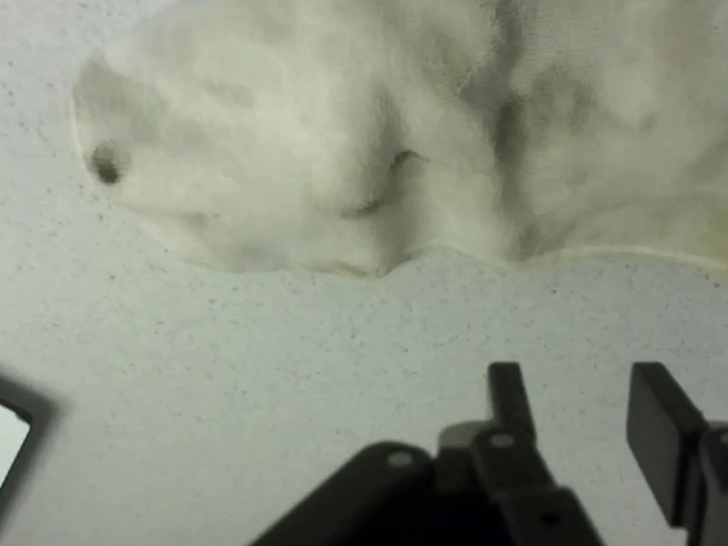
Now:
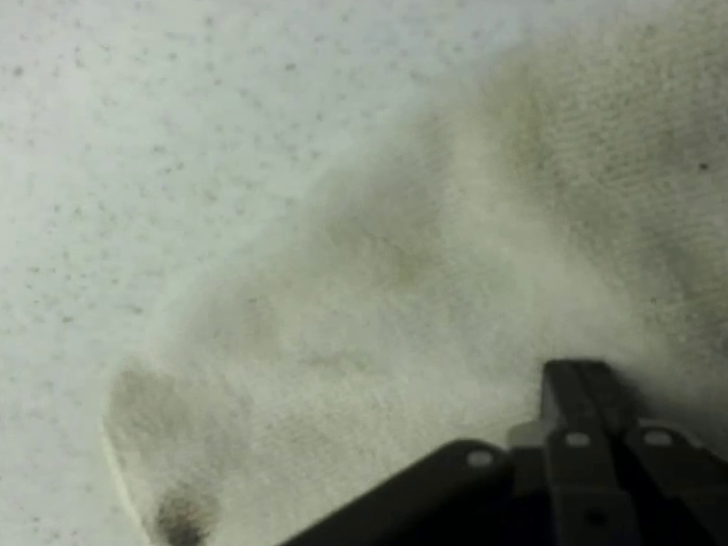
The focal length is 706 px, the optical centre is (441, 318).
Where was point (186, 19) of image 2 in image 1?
out of view
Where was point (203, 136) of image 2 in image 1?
out of view
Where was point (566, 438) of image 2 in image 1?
on the gripper
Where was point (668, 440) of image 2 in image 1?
on the gripper
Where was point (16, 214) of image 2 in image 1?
out of view
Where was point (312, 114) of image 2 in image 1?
out of view
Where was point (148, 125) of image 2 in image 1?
out of view
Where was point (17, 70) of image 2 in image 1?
out of view
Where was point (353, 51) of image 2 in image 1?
out of view
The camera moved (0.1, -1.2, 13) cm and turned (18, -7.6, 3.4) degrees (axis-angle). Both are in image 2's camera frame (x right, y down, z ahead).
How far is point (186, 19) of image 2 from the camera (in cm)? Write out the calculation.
Match in image 1: out of view, so can't triangulate
Depth ≈ 15.7 cm
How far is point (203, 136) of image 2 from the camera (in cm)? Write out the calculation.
Match in image 1: out of view, so can't triangulate
Depth ≈ 16.7 cm
